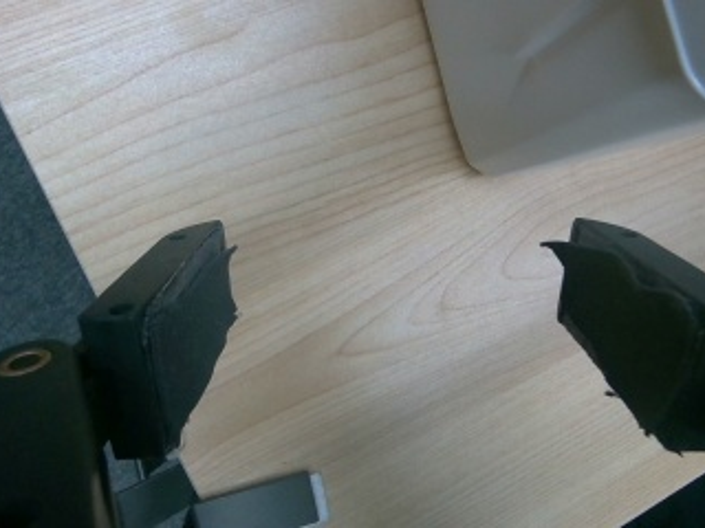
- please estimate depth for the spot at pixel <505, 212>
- ~20.3 centimeters
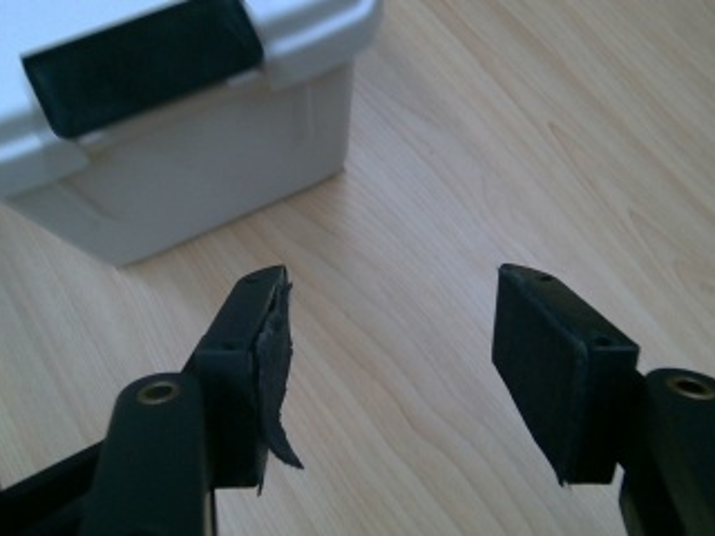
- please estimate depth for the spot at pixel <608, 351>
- ~6.9 centimeters
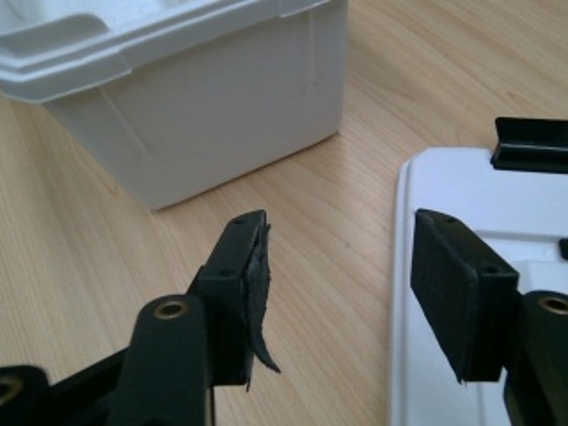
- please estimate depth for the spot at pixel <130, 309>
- ~24.2 centimeters
